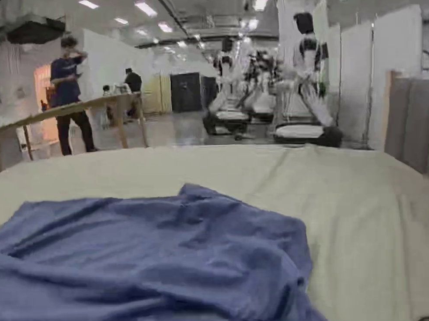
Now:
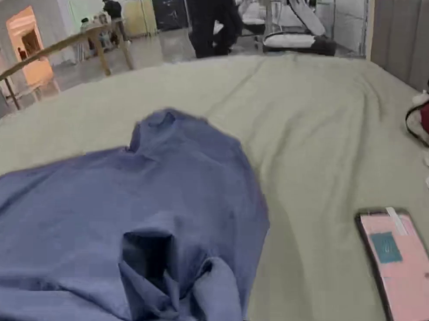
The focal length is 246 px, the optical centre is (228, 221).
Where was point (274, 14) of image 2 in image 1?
[284, 104]
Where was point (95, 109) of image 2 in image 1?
[117, 181]
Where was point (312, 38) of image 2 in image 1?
[320, 129]
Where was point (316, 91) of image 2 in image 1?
[347, 186]
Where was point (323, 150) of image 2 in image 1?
[372, 252]
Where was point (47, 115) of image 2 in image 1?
[63, 175]
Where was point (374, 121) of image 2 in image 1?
[409, 218]
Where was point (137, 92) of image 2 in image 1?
[162, 171]
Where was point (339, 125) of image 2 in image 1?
[379, 223]
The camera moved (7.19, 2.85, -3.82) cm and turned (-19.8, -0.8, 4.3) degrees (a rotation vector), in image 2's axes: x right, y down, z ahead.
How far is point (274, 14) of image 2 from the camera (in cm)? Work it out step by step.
Same point in image 1: (284, 104)
Lens distortion: too large to triangulate
Estimated depth ≈ 307.7 cm
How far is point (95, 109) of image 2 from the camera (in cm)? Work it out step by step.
Same point in image 1: (117, 181)
Lens distortion: too large to triangulate
Estimated depth ≈ 61.4 cm
